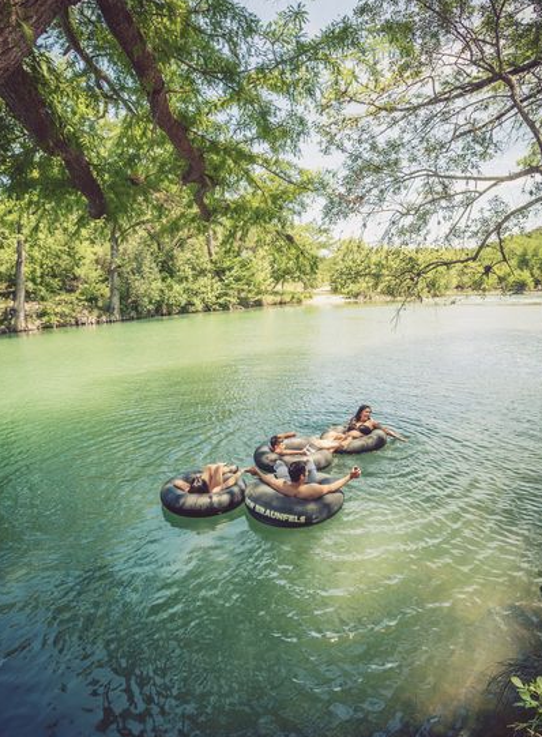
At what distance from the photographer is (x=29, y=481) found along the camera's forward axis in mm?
9049

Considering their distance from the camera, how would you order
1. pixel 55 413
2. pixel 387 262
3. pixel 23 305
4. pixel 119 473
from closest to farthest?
pixel 387 262, pixel 119 473, pixel 55 413, pixel 23 305

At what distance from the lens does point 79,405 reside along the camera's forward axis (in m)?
15.2

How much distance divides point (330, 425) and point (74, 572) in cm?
782

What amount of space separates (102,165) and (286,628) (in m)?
6.05

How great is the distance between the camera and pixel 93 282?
46705mm

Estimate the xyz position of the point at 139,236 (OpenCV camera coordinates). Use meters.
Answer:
(-14.12, -14.13, 44.51)

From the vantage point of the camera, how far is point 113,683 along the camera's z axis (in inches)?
164

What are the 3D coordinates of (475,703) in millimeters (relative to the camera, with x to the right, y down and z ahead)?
(2033, 3320, 3815)

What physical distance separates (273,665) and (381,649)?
49.8 inches

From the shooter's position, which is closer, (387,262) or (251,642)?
(251,642)

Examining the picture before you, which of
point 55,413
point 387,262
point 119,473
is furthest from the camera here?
point 55,413

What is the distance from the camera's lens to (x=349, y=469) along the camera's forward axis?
30.2 ft

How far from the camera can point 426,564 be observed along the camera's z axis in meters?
5.88

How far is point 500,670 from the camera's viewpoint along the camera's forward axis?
4.11 meters

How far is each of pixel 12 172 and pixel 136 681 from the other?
5802 millimetres

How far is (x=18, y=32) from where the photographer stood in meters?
2.75

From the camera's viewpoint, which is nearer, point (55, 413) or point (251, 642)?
point (251, 642)

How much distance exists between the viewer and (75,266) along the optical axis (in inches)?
1780

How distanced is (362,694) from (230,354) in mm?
21685

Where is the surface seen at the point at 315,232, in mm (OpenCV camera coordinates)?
(572, -1743, 5311)

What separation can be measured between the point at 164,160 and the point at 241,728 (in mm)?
6116

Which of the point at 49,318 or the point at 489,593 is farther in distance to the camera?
the point at 49,318
